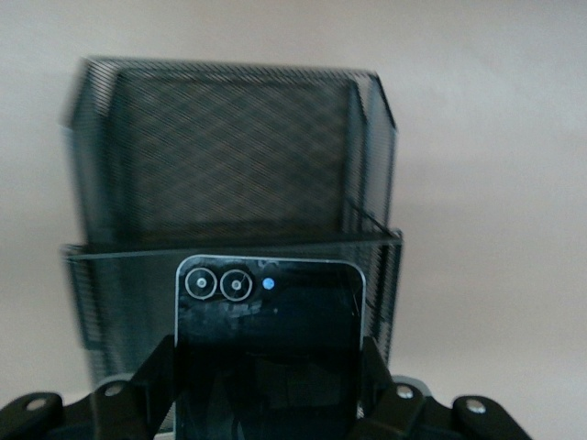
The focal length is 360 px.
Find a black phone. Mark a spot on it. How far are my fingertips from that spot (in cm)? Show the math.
Where the fingertips would meet: at (272, 350), depth ≈ 16.4 cm
Black phone: at (270, 327), depth ≈ 13.6 cm
Forward = object depth − fingertip depth = 13.6 − 16.4 = -2.8 cm
Right of the fingertips ≈ 0.1 cm
Down from the fingertips ≈ -1.9 cm
Straight-line distance = √(forward² + right² + down²) = √((-2.8)² + 0.1² + (-1.9)²) = 3.4 cm
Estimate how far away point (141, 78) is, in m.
0.347
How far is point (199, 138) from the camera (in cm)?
37.5
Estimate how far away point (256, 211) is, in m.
0.412
